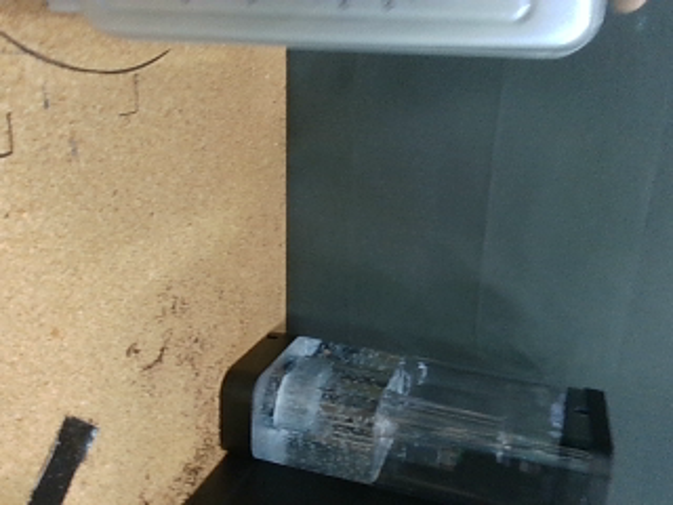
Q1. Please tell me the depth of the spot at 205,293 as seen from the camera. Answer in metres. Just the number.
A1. 0.50

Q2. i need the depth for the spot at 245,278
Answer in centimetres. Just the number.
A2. 56

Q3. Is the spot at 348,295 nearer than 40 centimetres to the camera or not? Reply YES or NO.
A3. NO

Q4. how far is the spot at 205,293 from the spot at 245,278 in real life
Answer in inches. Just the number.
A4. 3

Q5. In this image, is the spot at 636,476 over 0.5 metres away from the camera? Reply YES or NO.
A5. YES

